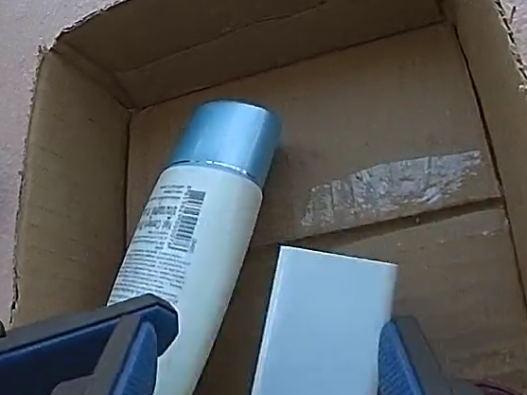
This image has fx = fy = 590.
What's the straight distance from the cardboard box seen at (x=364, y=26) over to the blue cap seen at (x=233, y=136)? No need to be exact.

Approximately 3 inches

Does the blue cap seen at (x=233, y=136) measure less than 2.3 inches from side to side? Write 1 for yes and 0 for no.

1

